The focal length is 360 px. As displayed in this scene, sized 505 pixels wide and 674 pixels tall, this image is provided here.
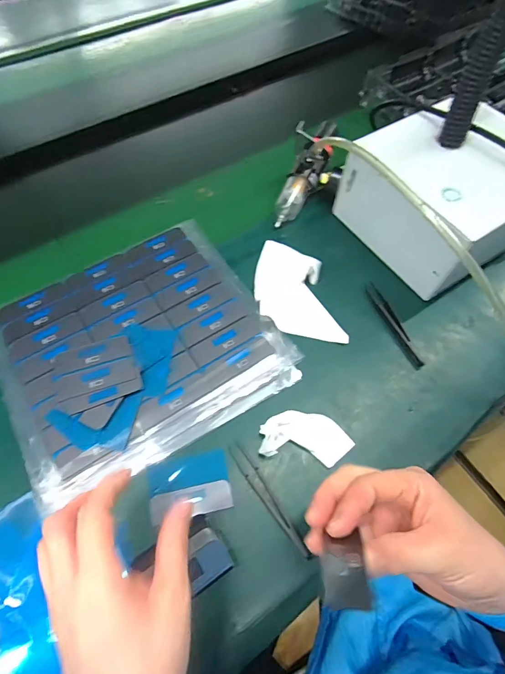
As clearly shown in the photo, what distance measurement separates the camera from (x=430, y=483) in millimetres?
238

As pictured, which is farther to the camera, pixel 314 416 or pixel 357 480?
pixel 314 416

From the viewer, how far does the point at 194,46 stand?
2.710 ft

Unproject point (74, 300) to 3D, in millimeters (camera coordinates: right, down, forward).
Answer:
(-195, -40, 397)

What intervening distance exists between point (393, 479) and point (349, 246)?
303 mm

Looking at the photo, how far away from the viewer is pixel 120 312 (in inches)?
15.29

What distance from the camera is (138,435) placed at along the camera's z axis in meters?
0.332

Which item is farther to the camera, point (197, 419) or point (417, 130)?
point (417, 130)

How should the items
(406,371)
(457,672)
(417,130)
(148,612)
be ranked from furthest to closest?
(417,130) > (406,371) > (457,672) > (148,612)

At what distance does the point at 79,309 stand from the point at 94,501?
238 mm

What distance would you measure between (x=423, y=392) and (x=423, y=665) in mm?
216

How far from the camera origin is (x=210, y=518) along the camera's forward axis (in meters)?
0.317

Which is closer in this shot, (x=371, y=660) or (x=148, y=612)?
(x=148, y=612)

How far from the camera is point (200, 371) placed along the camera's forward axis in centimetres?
35.7

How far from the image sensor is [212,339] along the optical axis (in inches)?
14.78

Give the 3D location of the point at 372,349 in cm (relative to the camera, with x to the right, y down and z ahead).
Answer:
(12.8, 1.4, 38.9)

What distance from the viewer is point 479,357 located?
0.386 meters

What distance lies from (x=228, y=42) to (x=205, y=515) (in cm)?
97.5

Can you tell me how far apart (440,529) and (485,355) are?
235mm

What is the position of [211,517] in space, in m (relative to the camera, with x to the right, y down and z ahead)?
(-0.036, 0.158, 0.317)

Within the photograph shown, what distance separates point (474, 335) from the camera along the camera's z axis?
39.8 cm

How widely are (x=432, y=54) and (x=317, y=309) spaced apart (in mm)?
498

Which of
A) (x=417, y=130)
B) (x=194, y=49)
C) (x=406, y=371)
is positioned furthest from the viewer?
(x=194, y=49)
